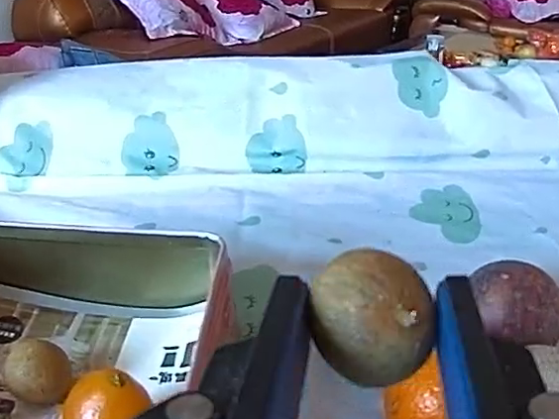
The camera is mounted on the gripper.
Viewed from the camera, which direction does the brownish fruit @ x=523, y=306 move if it trades places with the brownish-green round fruit @ x=375, y=320: right or left?
Answer:
left
Relative to the brownish-green round fruit @ x=375, y=320, is steering to the right a move toward or away from it?
Answer:
toward
If a hand at the photo's centre retreats from the brownish fruit @ x=523, y=306, does it go left or right?
Answer:
left
Comparing closeness to the camera, which of these claims is a mistake: the brownish fruit @ x=523, y=306 is nearer or the brownish-green round fruit @ x=375, y=320 is nearer?
Answer:
the brownish fruit is nearer
